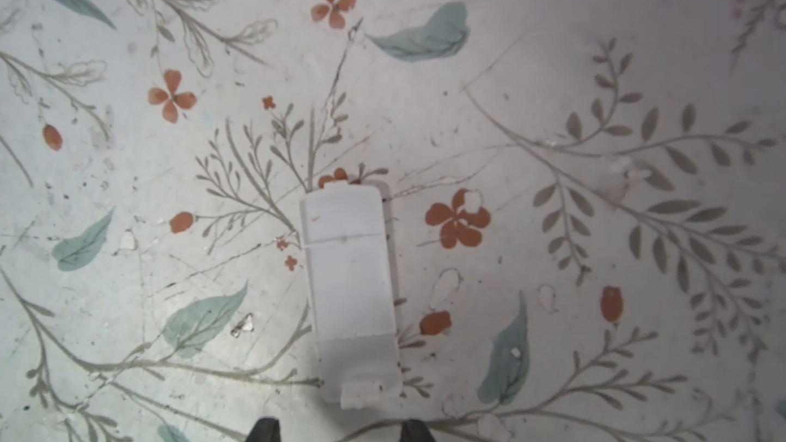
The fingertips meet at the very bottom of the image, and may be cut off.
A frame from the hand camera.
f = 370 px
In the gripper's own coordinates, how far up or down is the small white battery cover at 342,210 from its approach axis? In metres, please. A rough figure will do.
up: 0.04 metres
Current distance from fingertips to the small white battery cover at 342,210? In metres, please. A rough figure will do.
0.06 metres
